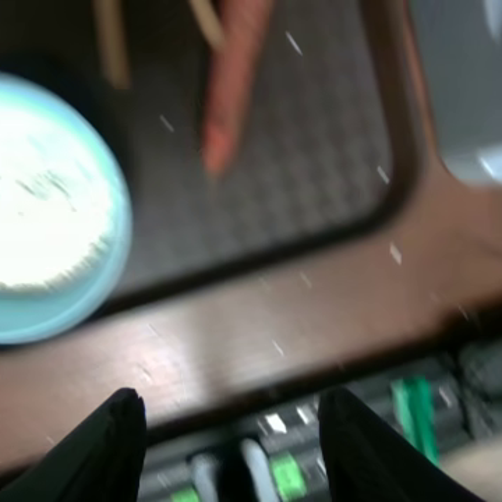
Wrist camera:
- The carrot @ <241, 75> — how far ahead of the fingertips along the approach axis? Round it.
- 18 cm
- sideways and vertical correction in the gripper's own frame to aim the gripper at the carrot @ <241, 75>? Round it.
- Right: 1 cm, up: 5 cm
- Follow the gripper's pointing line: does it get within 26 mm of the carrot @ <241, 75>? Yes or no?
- No
